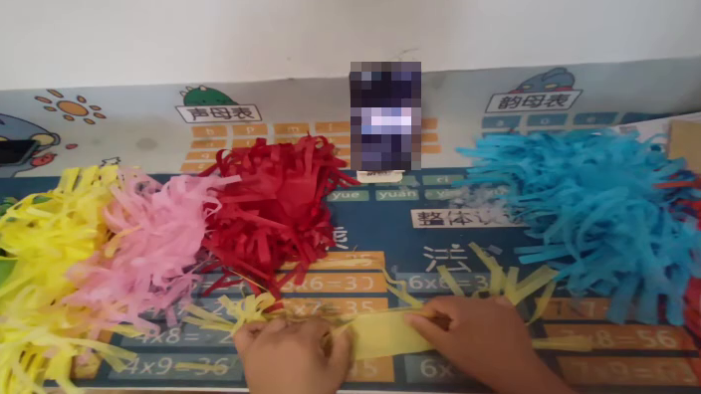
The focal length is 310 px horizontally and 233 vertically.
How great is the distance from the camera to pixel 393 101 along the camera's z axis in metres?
0.401

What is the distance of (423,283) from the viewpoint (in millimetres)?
351

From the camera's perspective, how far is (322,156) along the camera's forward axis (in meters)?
0.476

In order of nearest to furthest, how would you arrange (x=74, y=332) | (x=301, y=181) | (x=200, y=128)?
(x=74, y=332), (x=301, y=181), (x=200, y=128)

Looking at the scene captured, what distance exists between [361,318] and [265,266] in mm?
131

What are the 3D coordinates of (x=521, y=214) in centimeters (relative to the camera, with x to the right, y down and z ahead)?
(22.3, 3.2, 42.0)

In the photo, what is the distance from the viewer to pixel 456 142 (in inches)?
20.96

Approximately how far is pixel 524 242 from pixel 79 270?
0.515 m

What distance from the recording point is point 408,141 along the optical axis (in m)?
0.473

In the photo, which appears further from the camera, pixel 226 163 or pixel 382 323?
pixel 226 163

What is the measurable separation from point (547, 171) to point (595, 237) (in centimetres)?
13.7

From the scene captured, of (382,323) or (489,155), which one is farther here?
(489,155)

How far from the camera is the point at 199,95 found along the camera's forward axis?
1.635ft

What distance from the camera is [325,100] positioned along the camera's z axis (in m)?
0.517

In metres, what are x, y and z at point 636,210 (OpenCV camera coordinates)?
(0.314, 0.021, 0.357)

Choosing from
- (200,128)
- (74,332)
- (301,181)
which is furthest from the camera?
(200,128)

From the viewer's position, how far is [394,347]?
302 millimetres

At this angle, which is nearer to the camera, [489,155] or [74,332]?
[74,332]

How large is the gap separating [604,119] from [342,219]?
0.470 metres

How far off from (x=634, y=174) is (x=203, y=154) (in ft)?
1.990

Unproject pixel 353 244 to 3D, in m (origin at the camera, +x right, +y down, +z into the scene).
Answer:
(0.003, 0.082, 0.395)

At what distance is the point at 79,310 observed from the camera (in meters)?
0.317

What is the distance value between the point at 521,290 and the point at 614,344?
10.5 cm
